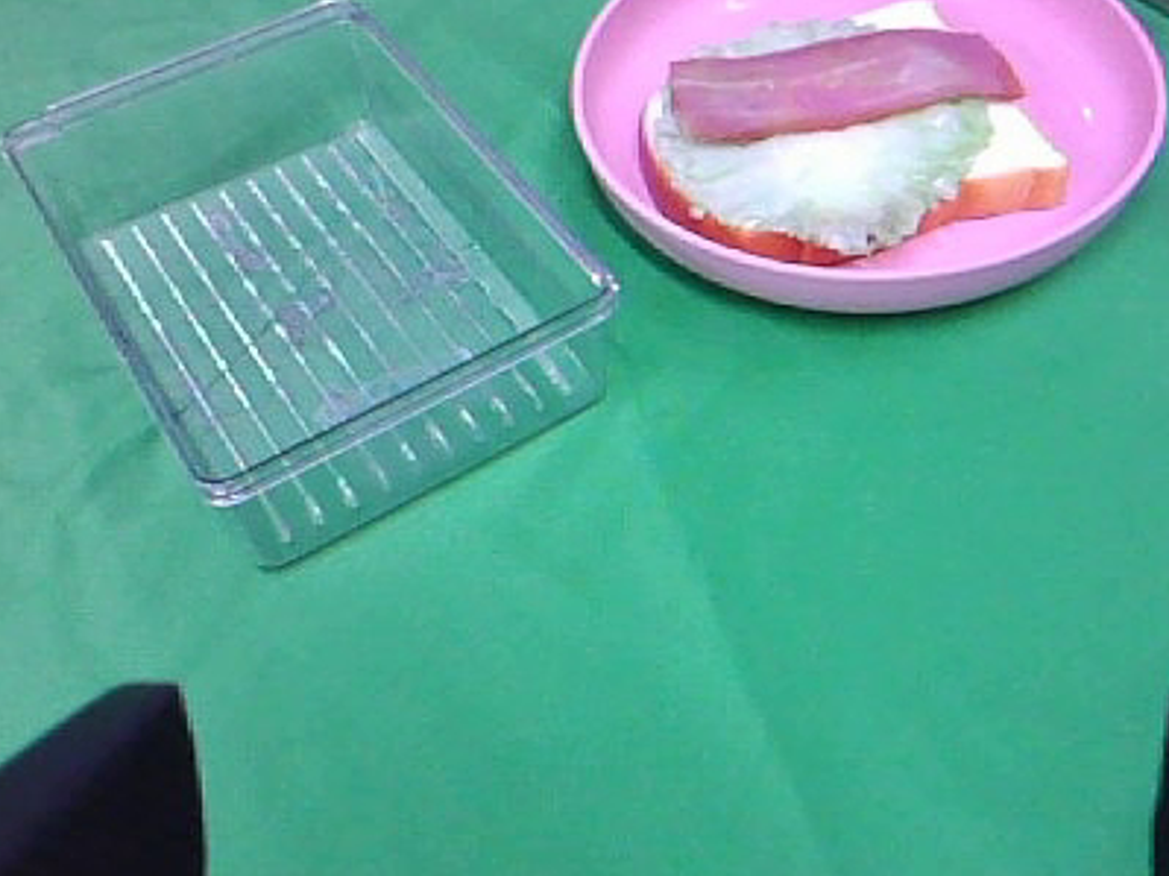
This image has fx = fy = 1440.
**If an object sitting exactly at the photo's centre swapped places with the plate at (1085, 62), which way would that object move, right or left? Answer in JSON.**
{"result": "right"}

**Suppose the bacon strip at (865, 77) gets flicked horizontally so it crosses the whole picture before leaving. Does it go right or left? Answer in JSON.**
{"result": "left"}

